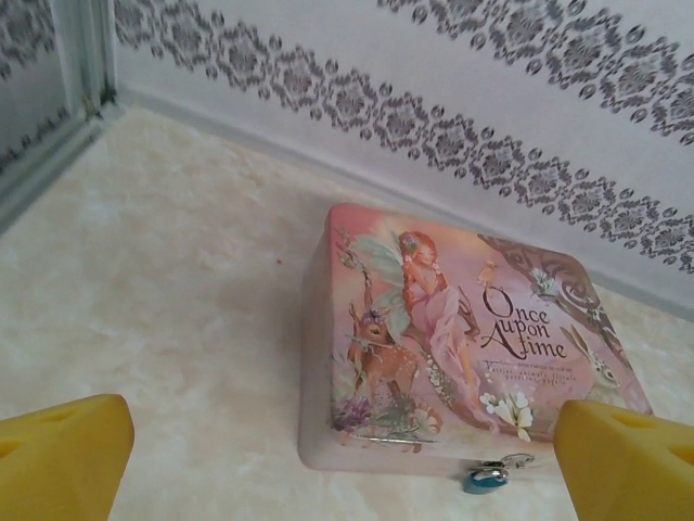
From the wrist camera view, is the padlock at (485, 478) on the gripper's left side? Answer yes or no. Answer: No.
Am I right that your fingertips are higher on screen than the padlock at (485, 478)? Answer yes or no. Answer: Yes.
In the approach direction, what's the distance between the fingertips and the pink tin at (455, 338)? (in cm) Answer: 17.0 centimetres.
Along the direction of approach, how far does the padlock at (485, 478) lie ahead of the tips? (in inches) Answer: 4.8 inches.
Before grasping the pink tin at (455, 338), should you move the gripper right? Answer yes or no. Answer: Yes.
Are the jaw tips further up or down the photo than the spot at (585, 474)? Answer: Up.
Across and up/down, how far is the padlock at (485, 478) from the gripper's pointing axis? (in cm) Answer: 9.4 centimetres right and 17.8 centimetres down.
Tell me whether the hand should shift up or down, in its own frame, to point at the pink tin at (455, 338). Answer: Down.
